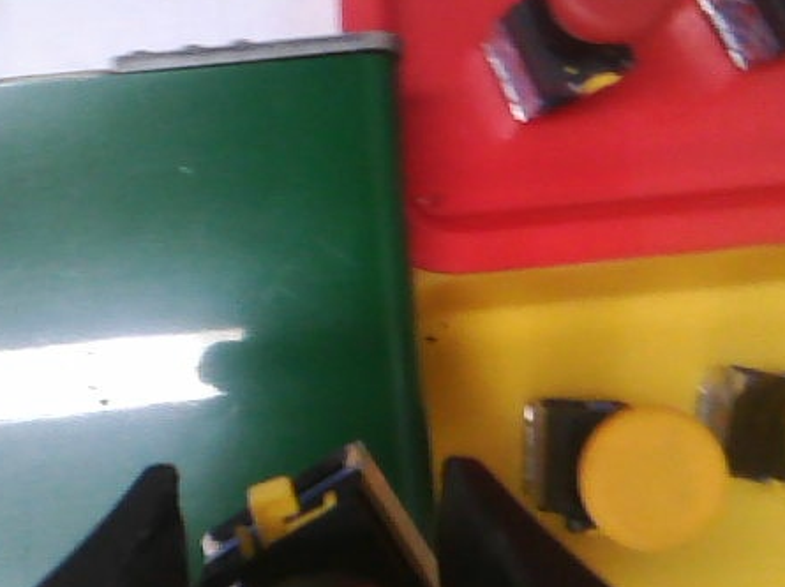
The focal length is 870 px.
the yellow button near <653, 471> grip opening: 3.8 cm
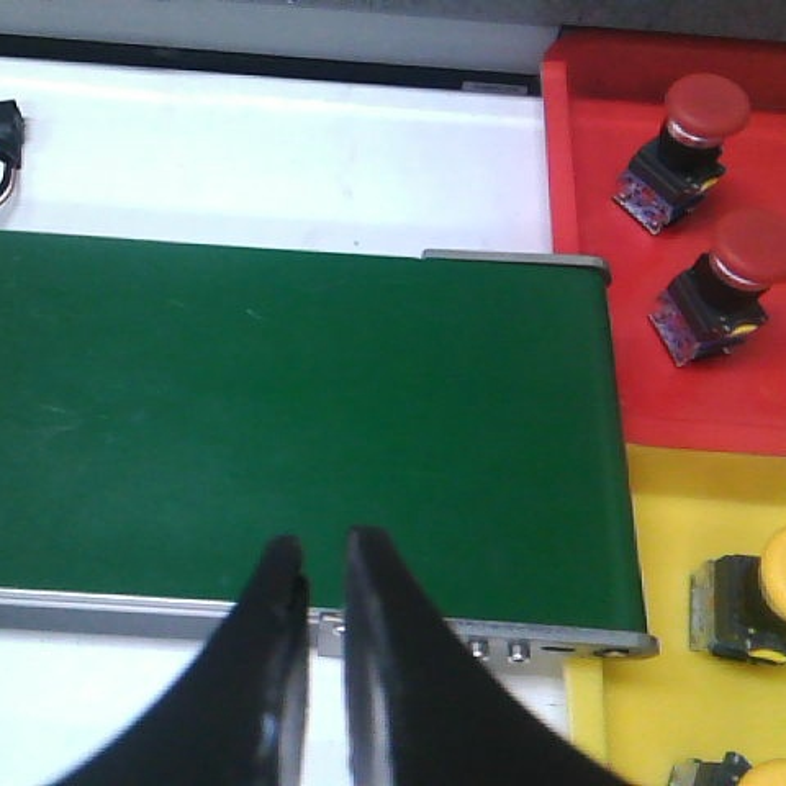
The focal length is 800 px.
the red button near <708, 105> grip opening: 3.5 cm
